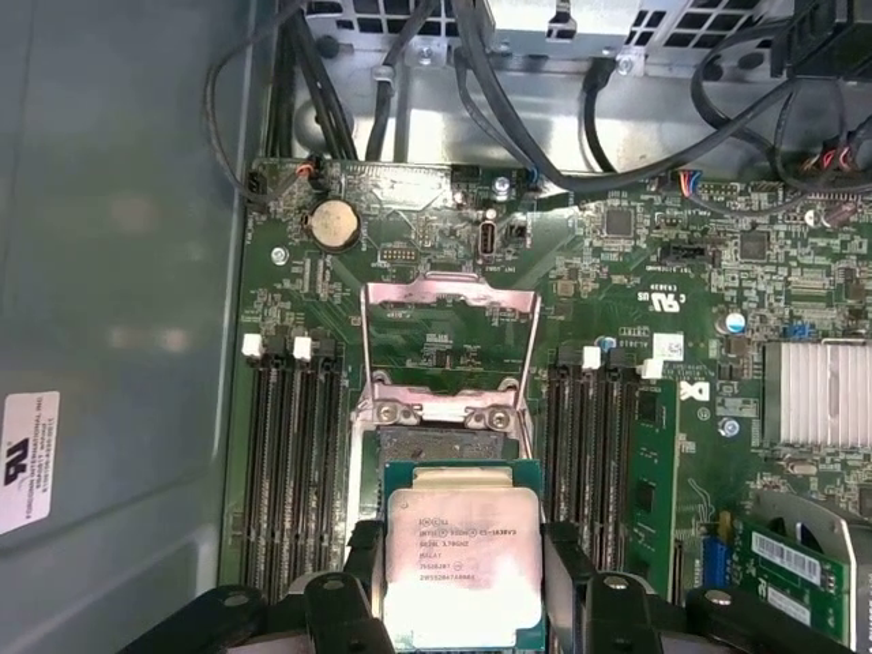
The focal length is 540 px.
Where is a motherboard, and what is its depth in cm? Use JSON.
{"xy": [641, 316], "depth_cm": 23.0}
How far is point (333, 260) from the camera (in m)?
0.234
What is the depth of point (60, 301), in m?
0.126
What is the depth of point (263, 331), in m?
0.232
